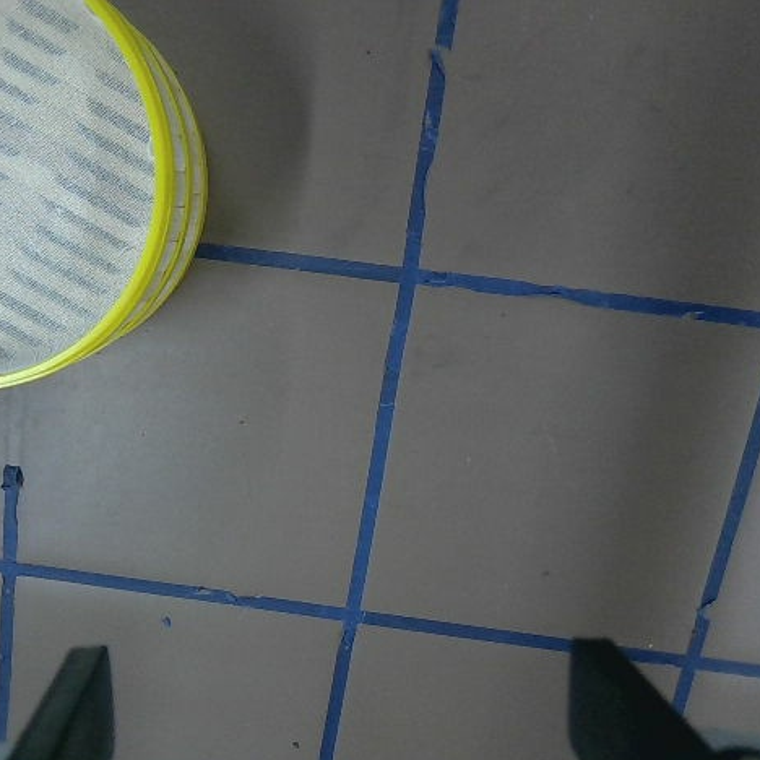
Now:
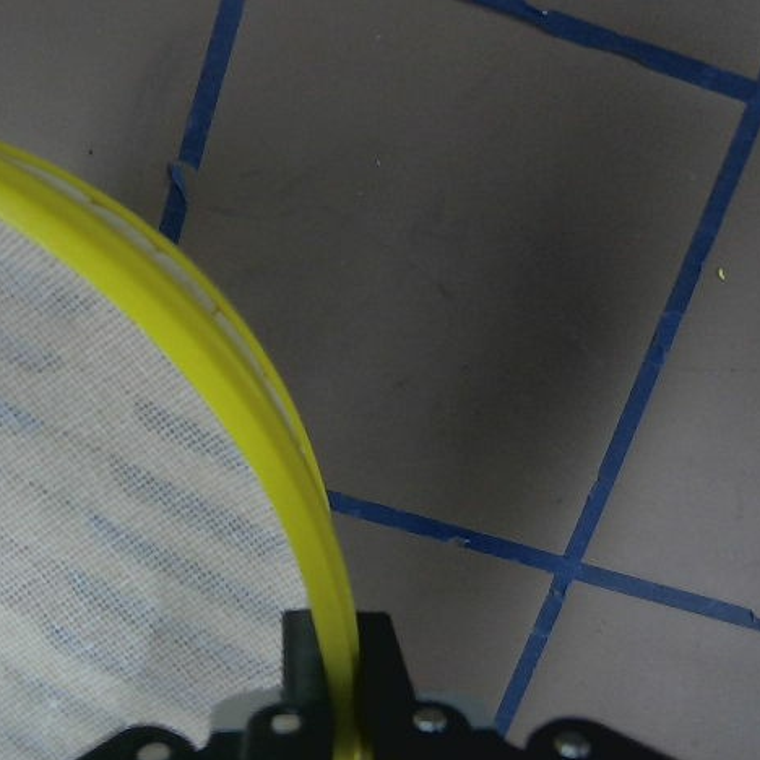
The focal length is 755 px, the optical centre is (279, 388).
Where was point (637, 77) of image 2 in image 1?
out of view
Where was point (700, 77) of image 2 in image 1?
out of view
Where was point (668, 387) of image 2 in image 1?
out of view
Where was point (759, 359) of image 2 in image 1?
out of view
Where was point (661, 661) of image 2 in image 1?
out of view
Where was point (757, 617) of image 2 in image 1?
out of view
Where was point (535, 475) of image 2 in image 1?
[749, 249]
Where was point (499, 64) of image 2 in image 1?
out of view
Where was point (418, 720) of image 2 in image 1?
on the gripper
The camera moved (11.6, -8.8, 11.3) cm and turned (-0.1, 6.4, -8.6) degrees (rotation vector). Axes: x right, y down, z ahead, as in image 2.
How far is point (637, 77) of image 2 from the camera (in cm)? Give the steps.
Same point in image 1: out of view, so can't triangulate
Estimated depth ≈ 32.9 cm
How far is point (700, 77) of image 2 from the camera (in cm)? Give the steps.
Same point in image 1: out of view, so can't triangulate
Estimated depth ≈ 33.0 cm
